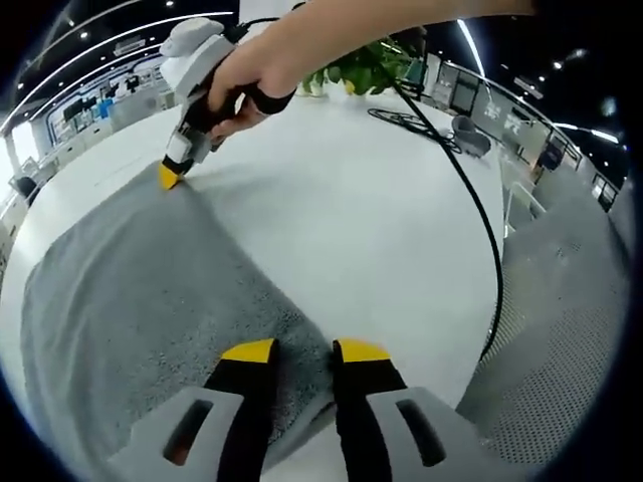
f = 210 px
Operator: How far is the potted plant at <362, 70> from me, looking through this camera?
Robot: 45.9 centimetres
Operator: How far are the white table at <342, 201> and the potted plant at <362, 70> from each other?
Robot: 53.5 centimetres
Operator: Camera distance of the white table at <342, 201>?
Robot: 22.2 centimetres
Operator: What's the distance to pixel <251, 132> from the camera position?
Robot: 35.7 centimetres
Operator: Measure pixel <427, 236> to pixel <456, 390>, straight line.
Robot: 15.2 centimetres
